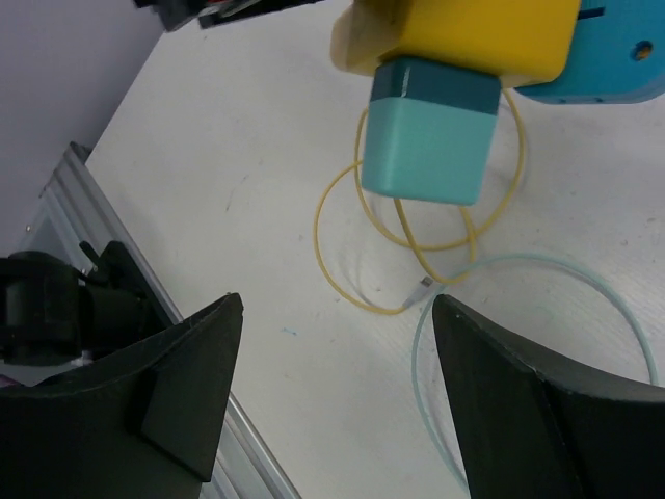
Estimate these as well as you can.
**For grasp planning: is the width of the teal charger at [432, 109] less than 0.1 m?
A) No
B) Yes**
B

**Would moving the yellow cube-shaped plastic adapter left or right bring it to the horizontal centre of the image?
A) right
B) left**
B

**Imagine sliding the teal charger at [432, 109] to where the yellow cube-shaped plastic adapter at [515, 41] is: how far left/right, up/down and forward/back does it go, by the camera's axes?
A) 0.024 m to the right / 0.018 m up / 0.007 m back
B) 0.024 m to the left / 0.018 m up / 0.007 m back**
A

